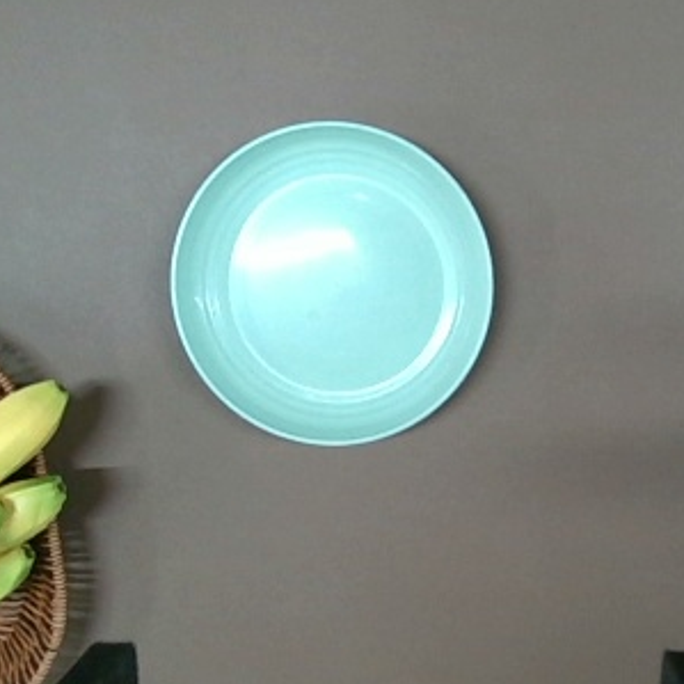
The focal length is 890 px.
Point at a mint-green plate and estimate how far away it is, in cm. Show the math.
Location: (330, 257)
Endpoints: (332, 122), (332, 444)
Apparent span = 444 − 122 = 322 px
Physical span ≈ 19.9 cm
Depth = focal length × physical span / apparent span = 890 × 19.9 / 322 = 55.0 cm
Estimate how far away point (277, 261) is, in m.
0.561
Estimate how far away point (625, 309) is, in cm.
57.1
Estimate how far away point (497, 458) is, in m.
0.581
